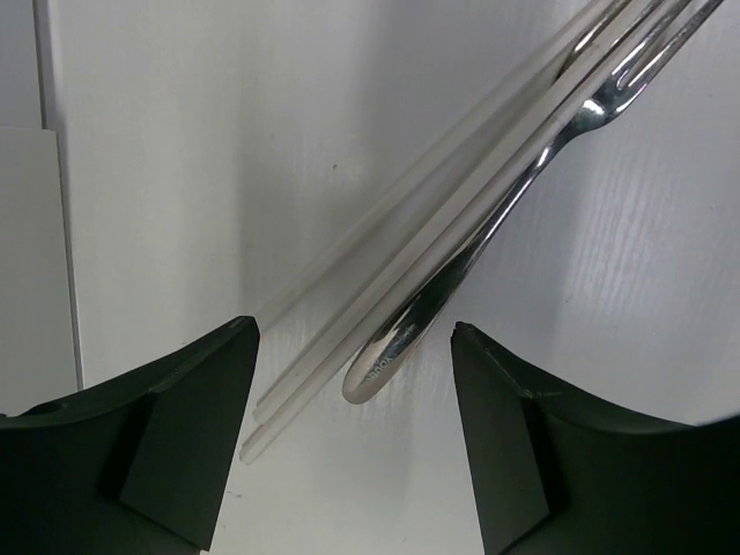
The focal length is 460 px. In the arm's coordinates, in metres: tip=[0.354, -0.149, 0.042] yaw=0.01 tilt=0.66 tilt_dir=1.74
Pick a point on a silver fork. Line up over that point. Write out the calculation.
Silver fork: at (389, 347)
Spot straight below the gripper: (363, 307)
Offset right in the image: about 0.010 m
Offset up in the image: about -0.016 m
Image right, in the arm's axes = (cos(yaw), sin(yaw)) = (cos(0.01), sin(0.01)) = (1.000, 0.010)
Image up, in the arm's axes = (-sin(yaw), cos(yaw)) = (-0.010, 1.000)
Move = offset right * image right + offset up * image up = 0.010 * (1.000, 0.010) + (-0.016) * (-0.010, 1.000) = (0.010, -0.016) m
Target = tip + move = (0.354, -0.149) + (0.010, -0.016) = (0.364, -0.165) m
Length of the move = sqrt(0.010^2 + (-0.016)^2) = 0.019 m
Lined up to begin with (within 0.02 m)? 0.019 < 0.02, so yes
